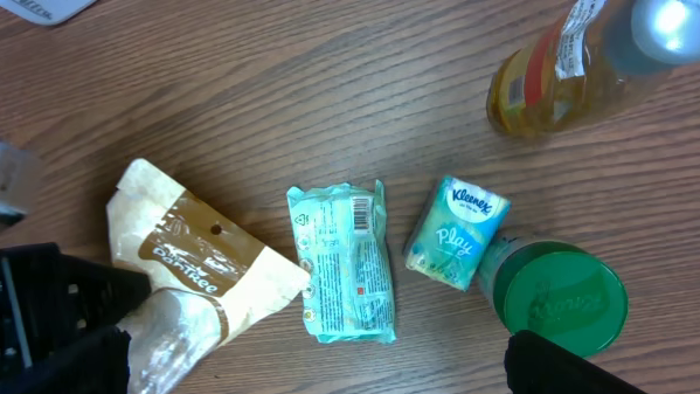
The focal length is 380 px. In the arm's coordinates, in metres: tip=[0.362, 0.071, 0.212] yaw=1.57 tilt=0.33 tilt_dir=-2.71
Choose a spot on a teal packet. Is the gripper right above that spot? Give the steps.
Teal packet: pixel (338, 212)
Where the gripper would land: (363, 222)
Gap right in the picture ≈ -0.020 m
Gap up in the picture ≈ 0.007 m
Picture right, in the arm's axes = (cos(yaw), sin(yaw)) = (cos(1.57), sin(1.57)) = (0.001, 1.000)
Picture up, in the arm's axes = (-sin(yaw), cos(yaw)) = (-1.000, 0.001)
Move = gap right * picture right + gap up * picture up = -0.020 * (0.001, 1.000) + 0.007 * (-1.000, 0.001) = (-0.007, -0.020) m
Target = tip + move = (0.362, 0.071) + (-0.007, -0.020) = (0.355, 0.051) m
Distance to move = sqrt((-0.007)^2 + (-0.020)^2) = 0.021 m
Lined up (within 0.02 m)? 0.021 >= 0.02, so no
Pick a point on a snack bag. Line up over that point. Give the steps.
Snack bag: pixel (224, 281)
Where the gripper would land: (363, 222)
Gap right in the picture ≈ -0.105 m
Gap up in the picture ≈ -0.046 m
Picture right, in the arm's axes = (cos(yaw), sin(yaw)) = (cos(1.57), sin(1.57)) = (0.001, 1.000)
Picture up, in the arm's axes = (-sin(yaw), cos(yaw)) = (-1.000, 0.001)
Move = gap right * picture right + gap up * picture up = -0.105 * (0.001, 1.000) + (-0.046) * (-1.000, 0.001) = (0.046, -0.105) m
Target = tip + move = (0.362, 0.071) + (0.046, -0.105) = (0.408, -0.034) m
Distance to move = sqrt(0.046^2 + (-0.105)^2) = 0.115 m
Lined up before the move (within 0.02 m)? 0.115 >= 0.02, so no
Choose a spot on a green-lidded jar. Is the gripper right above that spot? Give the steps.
Green-lidded jar: pixel (554, 291)
Where the gripper would land: (363, 222)
Gap right in the picture ≈ 0.111 m
Gap up in the picture ≈ -0.026 m
Picture right, in the arm's axes = (cos(yaw), sin(yaw)) = (cos(1.57), sin(1.57)) = (0.001, 1.000)
Picture up, in the arm's axes = (-sin(yaw), cos(yaw)) = (-1.000, 0.001)
Move = gap right * picture right + gap up * picture up = 0.111 * (0.001, 1.000) + (-0.026) * (-1.000, 0.001) = (0.026, 0.111) m
Target = tip + move = (0.362, 0.071) + (0.026, 0.111) = (0.388, 0.182) m
Distance to move = sqrt(0.026^2 + 0.111^2) = 0.114 m
Lined up (within 0.02 m)? 0.114 >= 0.02, so no
